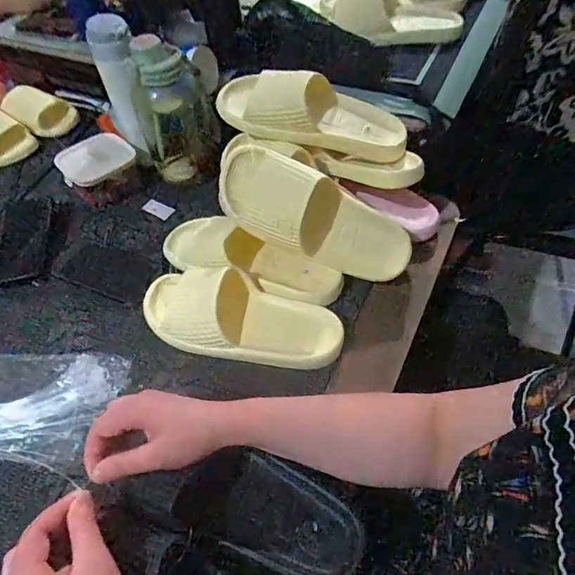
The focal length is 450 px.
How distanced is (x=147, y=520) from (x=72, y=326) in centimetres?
29.5

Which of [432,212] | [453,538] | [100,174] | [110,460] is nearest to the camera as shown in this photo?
[453,538]

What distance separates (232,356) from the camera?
0.53m

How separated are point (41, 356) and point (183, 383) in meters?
0.19

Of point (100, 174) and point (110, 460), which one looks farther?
point (100, 174)

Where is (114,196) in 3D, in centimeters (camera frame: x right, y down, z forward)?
(-27.6, -14.6, 71.9)

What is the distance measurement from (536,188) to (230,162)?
0.60 metres

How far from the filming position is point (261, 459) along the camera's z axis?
0.44m

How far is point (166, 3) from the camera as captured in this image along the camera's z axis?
2.762ft

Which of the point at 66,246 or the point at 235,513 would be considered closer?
the point at 235,513

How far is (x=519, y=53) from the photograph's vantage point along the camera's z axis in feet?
2.35

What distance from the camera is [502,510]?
27.9cm

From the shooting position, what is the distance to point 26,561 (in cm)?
32.6

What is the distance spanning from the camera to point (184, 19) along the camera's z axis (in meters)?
0.86

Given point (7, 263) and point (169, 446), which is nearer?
point (169, 446)

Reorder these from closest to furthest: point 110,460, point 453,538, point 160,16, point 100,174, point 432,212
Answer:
1. point 453,538
2. point 110,460
3. point 432,212
4. point 100,174
5. point 160,16

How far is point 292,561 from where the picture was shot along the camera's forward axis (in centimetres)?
39.1

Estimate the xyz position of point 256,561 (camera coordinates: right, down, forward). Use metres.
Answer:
(-0.027, 0.239, 0.391)

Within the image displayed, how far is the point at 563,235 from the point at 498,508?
766 millimetres

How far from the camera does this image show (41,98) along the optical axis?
90.2 centimetres

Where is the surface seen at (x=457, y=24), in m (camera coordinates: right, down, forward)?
(0.294, -0.454, 0.774)

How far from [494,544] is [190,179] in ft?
2.16

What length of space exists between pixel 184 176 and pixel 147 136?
0.275 ft
